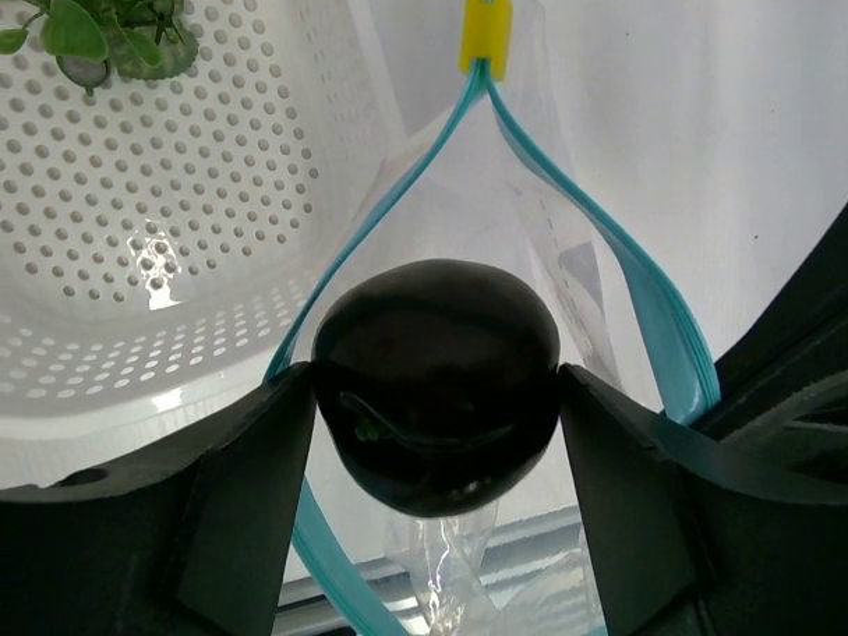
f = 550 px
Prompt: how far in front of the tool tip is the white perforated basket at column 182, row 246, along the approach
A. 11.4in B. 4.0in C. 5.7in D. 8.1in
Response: C

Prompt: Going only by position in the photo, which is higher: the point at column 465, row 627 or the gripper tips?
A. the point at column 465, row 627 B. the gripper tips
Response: B

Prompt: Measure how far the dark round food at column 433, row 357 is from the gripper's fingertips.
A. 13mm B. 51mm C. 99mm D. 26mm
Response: D

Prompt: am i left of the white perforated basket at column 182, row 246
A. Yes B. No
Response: B

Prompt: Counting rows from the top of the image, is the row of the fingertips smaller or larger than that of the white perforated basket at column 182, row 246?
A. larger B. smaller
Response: A

